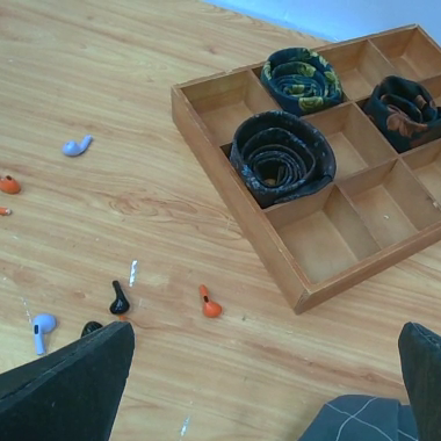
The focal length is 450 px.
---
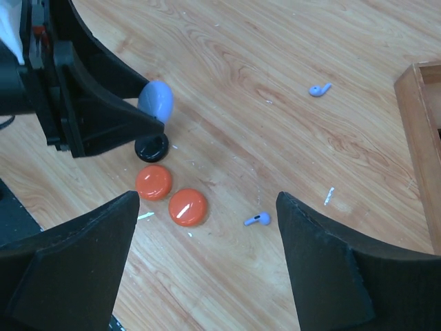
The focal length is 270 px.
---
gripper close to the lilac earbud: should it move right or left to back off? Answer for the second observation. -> Left
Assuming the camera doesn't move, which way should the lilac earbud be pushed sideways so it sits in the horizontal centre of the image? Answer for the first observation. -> Right
